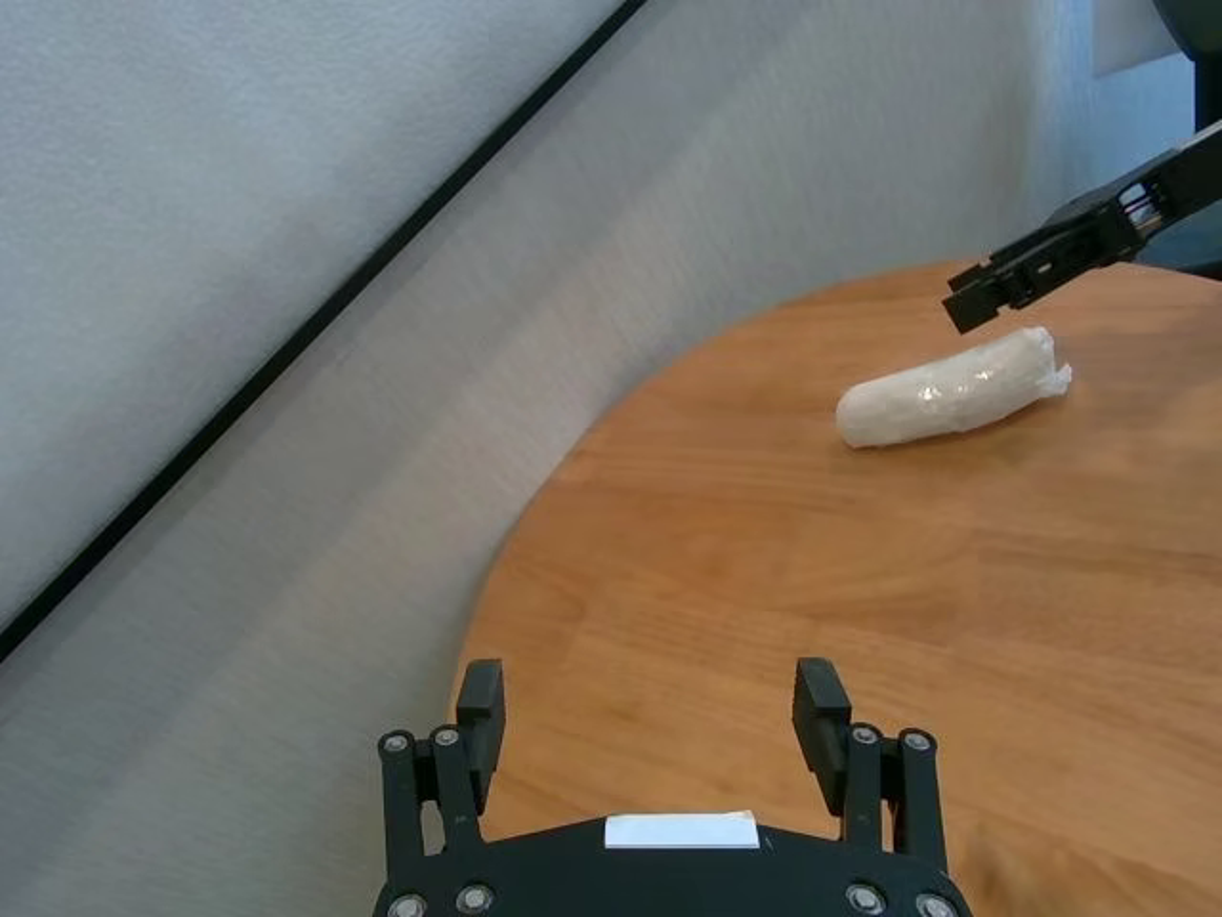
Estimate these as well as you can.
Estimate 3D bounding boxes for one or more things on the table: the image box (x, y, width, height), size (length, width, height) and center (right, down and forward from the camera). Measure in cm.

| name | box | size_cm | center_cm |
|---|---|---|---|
| white plastic-wrapped roll | [836, 327, 235, 120] | [13.4, 3.2, 4.0] | [21.3, -3.4, 47.3] |

